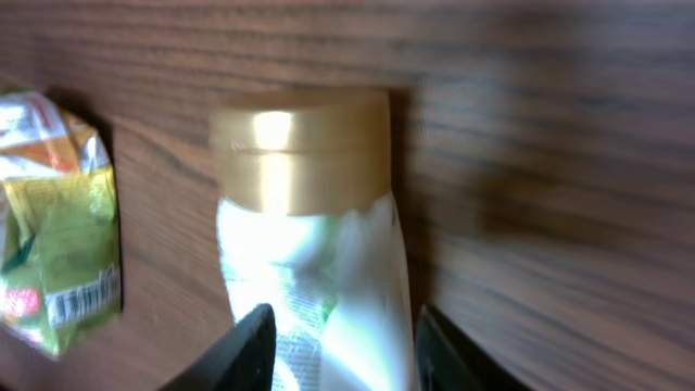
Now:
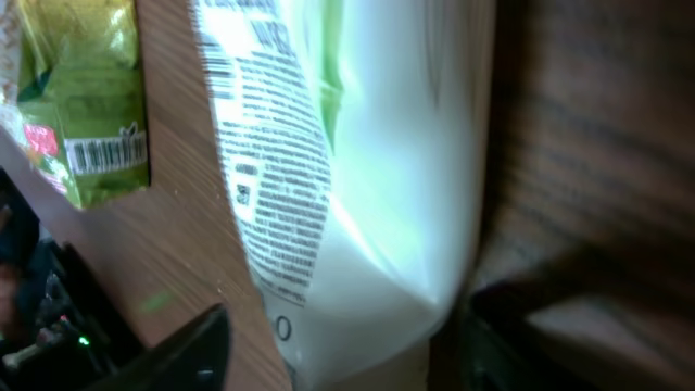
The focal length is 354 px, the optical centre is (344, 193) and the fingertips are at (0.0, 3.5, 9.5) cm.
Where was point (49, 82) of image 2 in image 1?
[32, 247]
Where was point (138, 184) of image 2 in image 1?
[111, 313]
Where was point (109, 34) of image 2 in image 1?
[89, 198]
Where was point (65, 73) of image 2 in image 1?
[48, 237]
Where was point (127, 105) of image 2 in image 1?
[106, 252]
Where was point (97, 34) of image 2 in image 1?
[78, 199]
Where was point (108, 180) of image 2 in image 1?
[85, 321]
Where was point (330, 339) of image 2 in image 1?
out of view
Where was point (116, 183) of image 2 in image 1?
[93, 320]
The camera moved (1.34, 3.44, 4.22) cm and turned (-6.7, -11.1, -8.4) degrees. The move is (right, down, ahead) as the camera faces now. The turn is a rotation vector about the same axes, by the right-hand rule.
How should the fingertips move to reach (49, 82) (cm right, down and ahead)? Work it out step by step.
Match in image 1: (32, 247)
Lens distortion: small
Without the rotation = (32, 247) rotated by (6.7, 11.1, 8.4) degrees = (137, 166)
Disparity in x = 137 − 49 = 88 px
Pixels from centre = 137 − 344 = -207 px
Depth = (focal length × move right − pixels from centre × move ahead) / disparity = (354 × 1.34 − (-207) × 4.22) / 88 = (474.36 − (-873.54)) / 88 = 1347.9 / 88 = 15.3 cm
Right of the camera ≈ -12.9 cm
Down from the camera ≈ -4.9 cm
Offset = (right, down, depth) − fingertips = (-12.9, -4.9, 15.3) − (0.0, 3.5, 9.5) = (-12.9, -8.4, 5.8) cm
Would the fingertips close on that exact spot? no
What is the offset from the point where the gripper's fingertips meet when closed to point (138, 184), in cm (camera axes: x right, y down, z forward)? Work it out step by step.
Match in image 1: (111, 313)
Lens distortion: small
Without the rotation = (111, 313) rotated by (6.7, 11.1, 8.4) degrees = (193, 233)
Disparity in x = 193 − 138 = 55 px
Pixels from centre = 193 − 344 = -151 px
Depth = (focal length × move right − pixels from centre × move ahead) / disparity = (354 × 1.34 − (-151) × 4.22) / 55 = (474.36 − (-637.22)) / 55 = 1111.58 / 55 = 20.2 cm
Right of the camera ≈ -11.9 cm
Down from the camera ≈ -0.6 cm
Offset = (right, down, depth) − fingertips = (-11.9, -0.6, 20.2) − (0.0, 3.5, 9.5) = (-11.9, -4.1, 10.7) cm
Would the fingertips close on that exact spot? no
